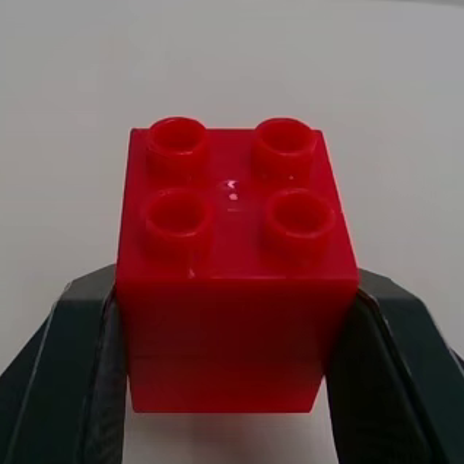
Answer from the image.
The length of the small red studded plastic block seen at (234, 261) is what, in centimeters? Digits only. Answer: 4.7
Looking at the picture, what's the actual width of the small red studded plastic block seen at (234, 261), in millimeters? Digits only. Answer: 31
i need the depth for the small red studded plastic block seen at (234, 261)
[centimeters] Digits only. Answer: 7.6
